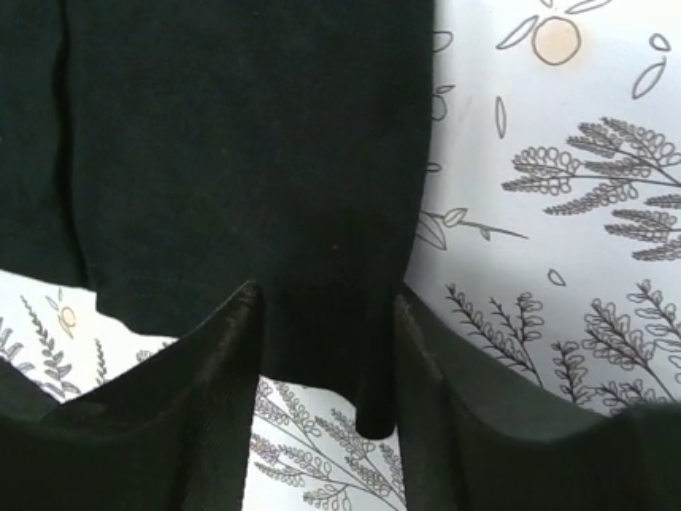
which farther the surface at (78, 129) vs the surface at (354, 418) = the surface at (78, 129)
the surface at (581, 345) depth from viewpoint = 0.134m
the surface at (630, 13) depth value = 0.113m
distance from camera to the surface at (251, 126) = 0.156m
